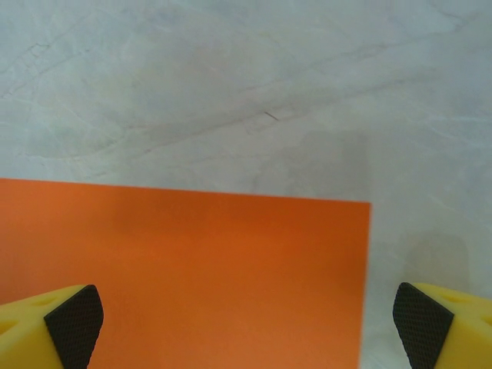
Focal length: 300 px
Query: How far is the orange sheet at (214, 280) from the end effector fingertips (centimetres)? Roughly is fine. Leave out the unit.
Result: 2
